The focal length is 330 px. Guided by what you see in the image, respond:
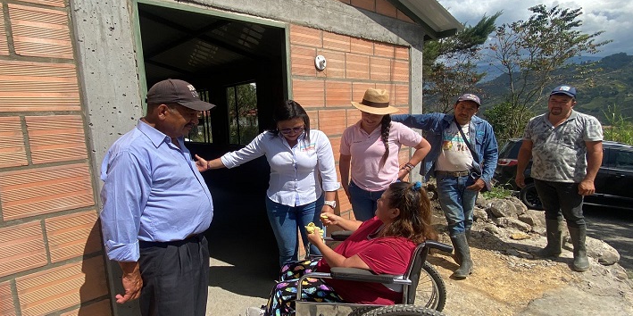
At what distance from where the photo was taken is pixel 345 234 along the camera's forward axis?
2306mm

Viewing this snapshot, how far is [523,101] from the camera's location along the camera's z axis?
1361 centimetres

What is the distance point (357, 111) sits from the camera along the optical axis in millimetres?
3836

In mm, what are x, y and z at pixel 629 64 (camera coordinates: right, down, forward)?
(56294, -16850, 61506)

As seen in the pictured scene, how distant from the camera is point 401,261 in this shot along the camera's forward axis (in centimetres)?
179

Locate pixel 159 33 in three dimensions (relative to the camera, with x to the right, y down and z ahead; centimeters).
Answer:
(-202, -160, 405)

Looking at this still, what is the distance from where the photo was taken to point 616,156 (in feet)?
21.0

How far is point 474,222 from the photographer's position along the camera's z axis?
5052 mm

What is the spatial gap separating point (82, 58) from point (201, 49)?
368 cm

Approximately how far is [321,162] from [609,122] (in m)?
12.5

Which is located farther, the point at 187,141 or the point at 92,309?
the point at 187,141

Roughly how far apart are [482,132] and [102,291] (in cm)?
335

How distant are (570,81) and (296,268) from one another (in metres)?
16.0

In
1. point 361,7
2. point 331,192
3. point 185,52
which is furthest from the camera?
point 185,52

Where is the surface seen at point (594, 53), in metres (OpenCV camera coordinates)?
(10.16, -3.86, 12.46)

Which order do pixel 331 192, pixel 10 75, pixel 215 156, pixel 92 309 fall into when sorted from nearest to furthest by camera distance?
pixel 10 75 → pixel 92 309 → pixel 331 192 → pixel 215 156

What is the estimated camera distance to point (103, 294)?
194 cm

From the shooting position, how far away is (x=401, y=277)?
1.75 meters

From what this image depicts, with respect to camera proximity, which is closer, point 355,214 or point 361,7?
point 355,214

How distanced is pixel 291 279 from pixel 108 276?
3.66 ft

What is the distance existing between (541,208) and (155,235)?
730 centimetres

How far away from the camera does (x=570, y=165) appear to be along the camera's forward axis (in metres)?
3.37
